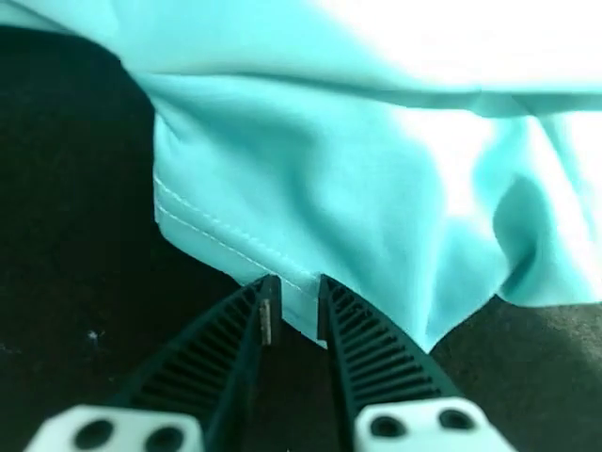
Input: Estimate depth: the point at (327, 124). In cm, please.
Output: Seen from the camera, the point at (327, 124) lies at a depth of 11.3 cm.
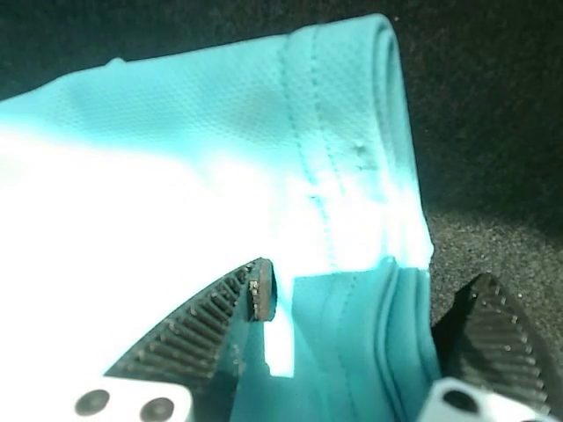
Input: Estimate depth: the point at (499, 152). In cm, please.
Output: Seen from the camera, the point at (499, 152) lies at a depth of 11.5 cm.
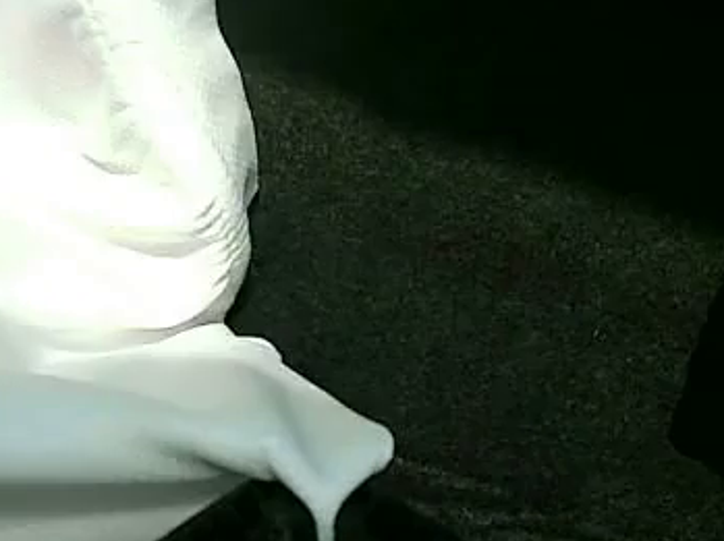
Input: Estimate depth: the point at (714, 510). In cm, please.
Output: Seen from the camera, the point at (714, 510) lies at a depth of 22.9 cm.
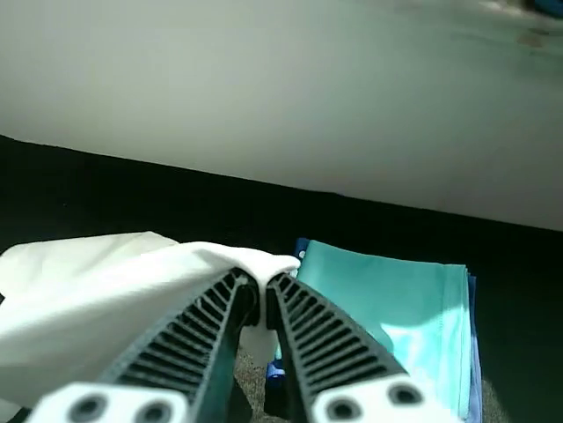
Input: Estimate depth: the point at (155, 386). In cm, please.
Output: Seen from the camera, the point at (155, 386) lies at a depth of 8.0 cm.
